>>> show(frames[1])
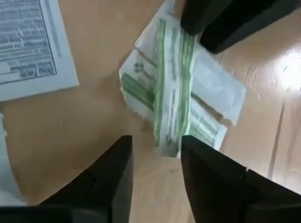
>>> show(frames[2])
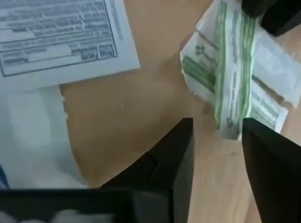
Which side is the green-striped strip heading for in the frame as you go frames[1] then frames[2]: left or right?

right

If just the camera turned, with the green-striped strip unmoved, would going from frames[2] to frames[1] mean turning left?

no

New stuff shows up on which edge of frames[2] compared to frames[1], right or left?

left

